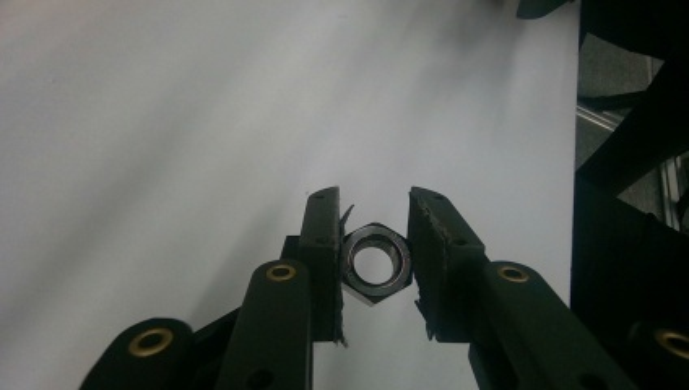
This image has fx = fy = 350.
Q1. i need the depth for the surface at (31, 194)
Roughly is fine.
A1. Approximately 14 cm.

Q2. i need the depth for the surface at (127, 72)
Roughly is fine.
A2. Approximately 17 cm.

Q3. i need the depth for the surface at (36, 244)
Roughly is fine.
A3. Approximately 13 cm.

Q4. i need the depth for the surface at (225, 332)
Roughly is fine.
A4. Approximately 7 cm.

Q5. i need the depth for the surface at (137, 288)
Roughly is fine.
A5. Approximately 13 cm.

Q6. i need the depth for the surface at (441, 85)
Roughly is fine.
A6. Approximately 21 cm.

